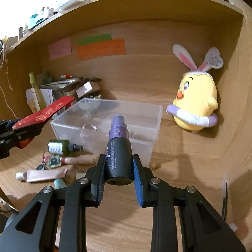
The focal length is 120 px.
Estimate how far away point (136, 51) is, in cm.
35.6
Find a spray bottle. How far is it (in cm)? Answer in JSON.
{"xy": [120, 153], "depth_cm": 10.8}
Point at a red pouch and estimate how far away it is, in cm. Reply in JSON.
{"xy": [42, 116], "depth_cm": 17.0}
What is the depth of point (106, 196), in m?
0.192
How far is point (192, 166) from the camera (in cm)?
22.1
